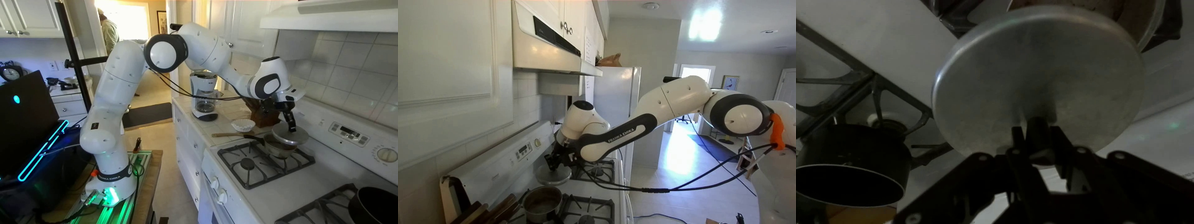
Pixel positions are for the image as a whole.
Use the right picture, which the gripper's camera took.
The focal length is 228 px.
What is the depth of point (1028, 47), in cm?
13.1
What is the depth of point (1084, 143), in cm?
19.0
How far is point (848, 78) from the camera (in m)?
0.336
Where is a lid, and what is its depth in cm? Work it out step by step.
Pixel: (1038, 72)
Endpoints: (934, 83), (1143, 75)
Span in the image = sqrt((1143 - 934)**2 + (83 - 75)**2) = 209 px
Physical span ~ 13.5 cm
Depth = focal length * physical span / span in the image = 228 * 13.5 / 209 = 14.7 cm
